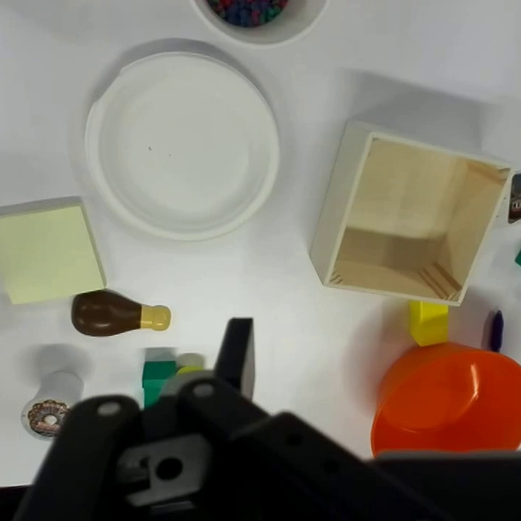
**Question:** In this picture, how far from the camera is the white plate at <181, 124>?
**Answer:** 426mm

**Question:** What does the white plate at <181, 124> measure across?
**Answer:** 149mm

